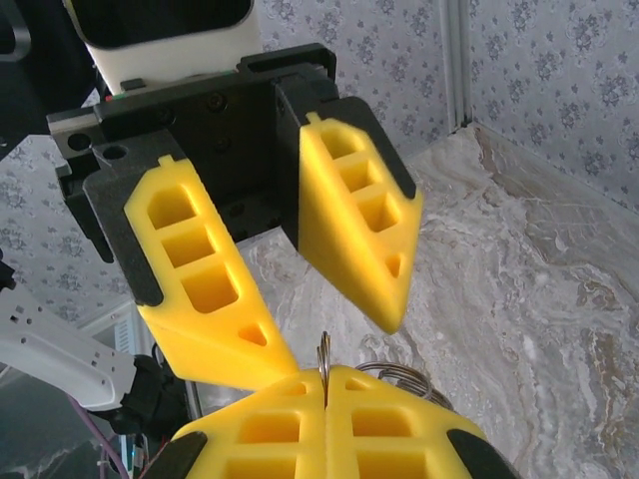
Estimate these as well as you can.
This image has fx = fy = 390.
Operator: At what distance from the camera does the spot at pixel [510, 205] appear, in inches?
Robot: About 26.1in.
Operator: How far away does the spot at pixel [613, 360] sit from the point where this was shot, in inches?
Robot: About 18.4in.
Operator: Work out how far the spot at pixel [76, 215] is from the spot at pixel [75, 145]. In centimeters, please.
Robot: About 2.1cm.
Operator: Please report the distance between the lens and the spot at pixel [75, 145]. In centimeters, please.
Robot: About 11.5cm.
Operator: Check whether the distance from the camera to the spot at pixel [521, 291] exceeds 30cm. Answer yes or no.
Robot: Yes.
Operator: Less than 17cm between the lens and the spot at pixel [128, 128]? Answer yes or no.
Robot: Yes.
